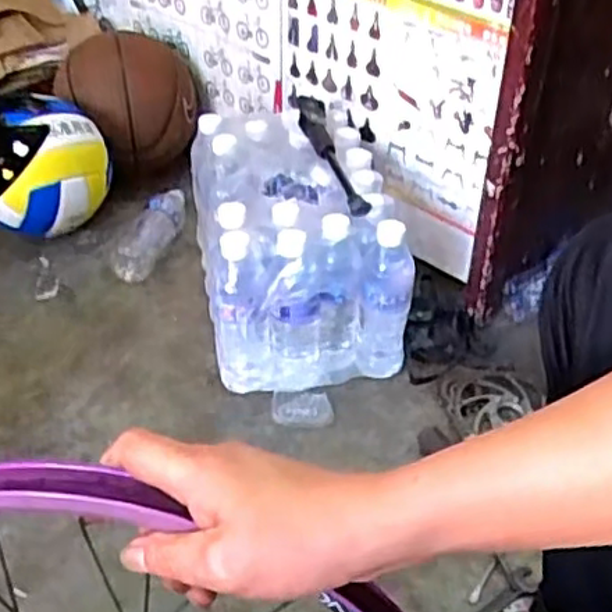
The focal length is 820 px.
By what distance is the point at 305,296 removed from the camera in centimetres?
95.0

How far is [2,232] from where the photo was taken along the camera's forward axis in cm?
119.2

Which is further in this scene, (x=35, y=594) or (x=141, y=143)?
(x=141, y=143)

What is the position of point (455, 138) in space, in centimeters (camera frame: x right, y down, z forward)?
(19.8, -22.1, 108.8)

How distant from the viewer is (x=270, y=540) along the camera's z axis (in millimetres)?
362

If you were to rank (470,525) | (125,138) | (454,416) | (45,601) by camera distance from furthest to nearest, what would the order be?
(125,138) → (454,416) → (45,601) → (470,525)

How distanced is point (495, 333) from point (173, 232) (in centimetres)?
50.6

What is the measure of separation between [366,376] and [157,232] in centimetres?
42.0

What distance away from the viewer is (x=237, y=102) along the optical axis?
1.363 metres

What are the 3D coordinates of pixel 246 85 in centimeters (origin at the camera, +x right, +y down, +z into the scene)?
(-9.3, -35.0, 132.6)

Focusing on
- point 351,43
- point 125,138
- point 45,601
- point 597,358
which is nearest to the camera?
point 597,358

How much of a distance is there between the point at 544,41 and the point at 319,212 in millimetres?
313

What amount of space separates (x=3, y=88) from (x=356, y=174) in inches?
26.99

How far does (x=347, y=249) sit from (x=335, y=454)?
0.808 ft

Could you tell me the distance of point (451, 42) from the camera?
1033mm

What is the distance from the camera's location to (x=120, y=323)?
110.0 centimetres

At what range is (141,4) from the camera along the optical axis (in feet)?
4.699

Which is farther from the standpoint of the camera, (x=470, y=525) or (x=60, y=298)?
(x=60, y=298)

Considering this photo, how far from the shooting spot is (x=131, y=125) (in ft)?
4.404

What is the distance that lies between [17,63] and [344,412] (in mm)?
835

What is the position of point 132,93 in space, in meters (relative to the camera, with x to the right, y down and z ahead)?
(-0.277, -0.340, 1.343)

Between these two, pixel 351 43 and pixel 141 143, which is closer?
pixel 351 43

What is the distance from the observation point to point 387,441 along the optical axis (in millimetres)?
998
